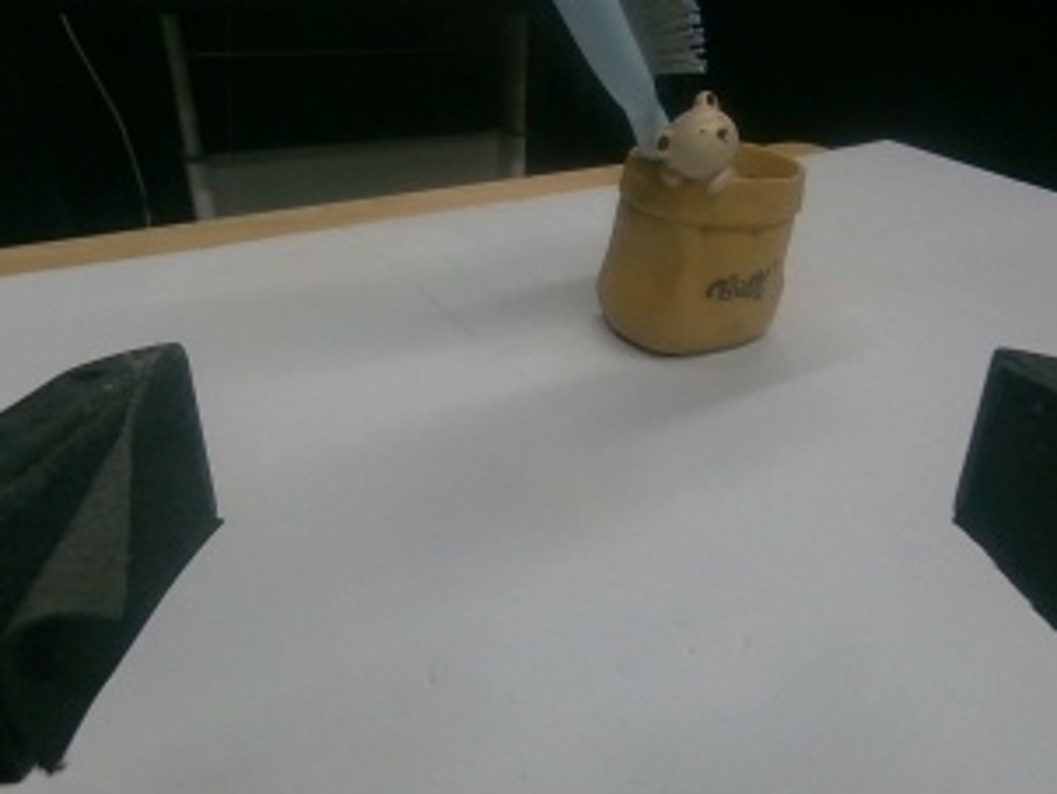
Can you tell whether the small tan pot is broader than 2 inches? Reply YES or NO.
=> YES.
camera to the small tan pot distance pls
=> Approximately 18 inches.
